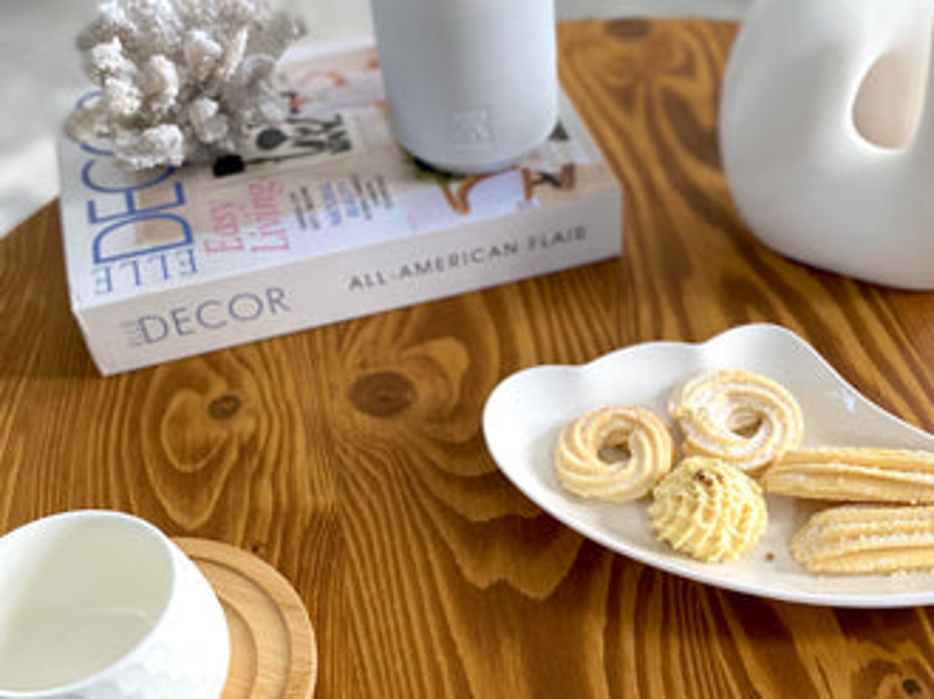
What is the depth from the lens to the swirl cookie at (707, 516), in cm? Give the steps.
Edges: (647, 511), (767, 511)
Actual span parallel to the image plane ≈ 6.2 cm
Span in the image = 767 − 647 = 120 px
Focal length ≈ 1250 px
Depth = focal length × actual span / span in the image = 1250 × 6.2 / 120 = 64.6 cm
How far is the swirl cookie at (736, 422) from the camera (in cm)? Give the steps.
Edges: (669, 414), (802, 414)
Actual span parallel to the image plane ≈ 7.3 cm
Span in the image = 802 − 669 = 133 px
Depth = focal length × actual span / span in the image = 1250 × 7.3 / 133 = 68.6 cm
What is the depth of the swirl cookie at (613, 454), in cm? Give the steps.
Edges: (553, 454), (675, 454)
Actual span parallel to the image plane ≈ 6.6 cm
Span in the image = 675 − 553 = 122 px
Depth = focal length × actual span / span in the image = 1250 × 6.6 / 122 = 67.6 cm
